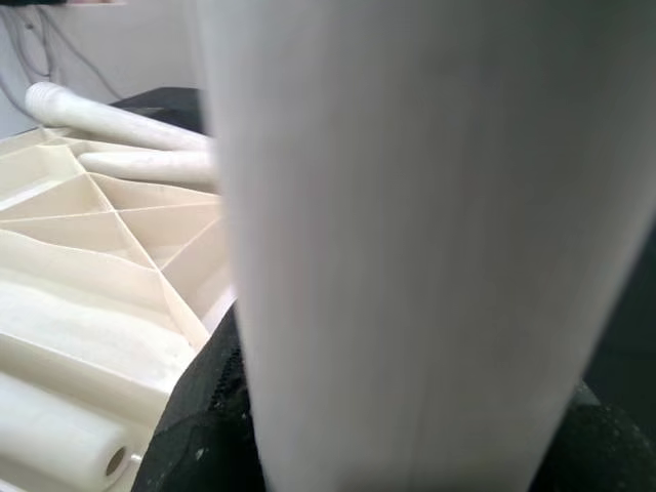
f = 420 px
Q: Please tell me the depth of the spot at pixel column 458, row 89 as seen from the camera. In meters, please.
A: Its depth is about 0.04 meters.
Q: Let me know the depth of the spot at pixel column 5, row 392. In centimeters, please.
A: Roughly 15 centimeters.
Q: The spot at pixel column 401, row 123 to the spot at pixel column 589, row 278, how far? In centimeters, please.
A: My estimate is 4 centimeters.
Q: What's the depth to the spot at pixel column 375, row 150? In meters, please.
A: 0.04 meters.
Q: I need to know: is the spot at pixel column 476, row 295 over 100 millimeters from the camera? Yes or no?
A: no
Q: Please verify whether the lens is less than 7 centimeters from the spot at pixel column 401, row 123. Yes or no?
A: yes
